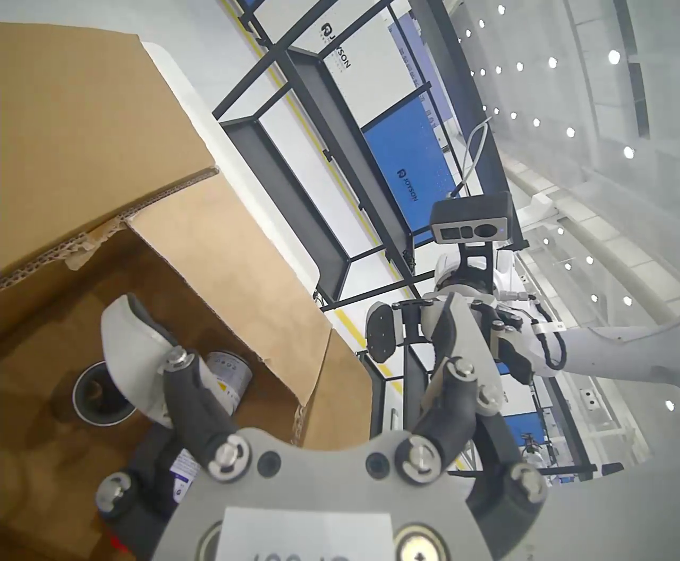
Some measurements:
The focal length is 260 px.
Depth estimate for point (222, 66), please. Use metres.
About 1.747 m
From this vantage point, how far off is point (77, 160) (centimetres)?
About 14.3 cm
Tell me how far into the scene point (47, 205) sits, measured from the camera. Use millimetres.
About 126 mm
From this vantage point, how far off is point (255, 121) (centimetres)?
About 104.1 cm
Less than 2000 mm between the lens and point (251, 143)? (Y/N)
Y
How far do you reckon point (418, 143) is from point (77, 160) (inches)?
About 117.3 in
